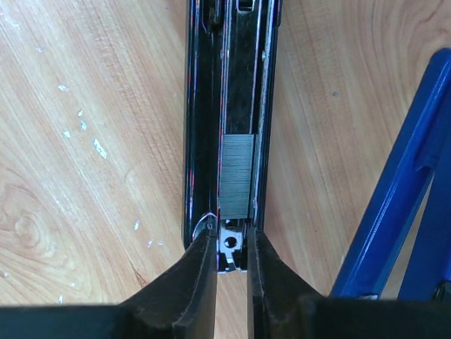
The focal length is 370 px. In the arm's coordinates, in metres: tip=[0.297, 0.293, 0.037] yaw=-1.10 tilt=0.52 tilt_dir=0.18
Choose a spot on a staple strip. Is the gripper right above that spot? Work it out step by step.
Staple strip: pixel (238, 177)
Going straight down, the gripper lands at: (208, 214)
Error right in the image ≈ 0.010 m
Error up in the image ≈ 0.025 m
Image right, in the arm's axes = (cos(yaw), sin(yaw)) = (cos(-1.10), sin(-1.10)) = (0.454, -0.891)
Image up, in the arm's axes = (-sin(yaw), cos(yaw)) = (0.891, 0.454)
Move = error right · image right + error up · image up = 0.010 · (0.454, -0.891) + 0.025 · (0.891, 0.454) = (0.027, 0.002) m
New position = tip + move = (0.297, 0.293) + (0.027, 0.002) = (0.324, 0.295) m
Length of the move = √(0.027² + 0.002²) = 0.027 m
Lined up (within 0.02 m)? 0.027 ≥ 0.02, so no
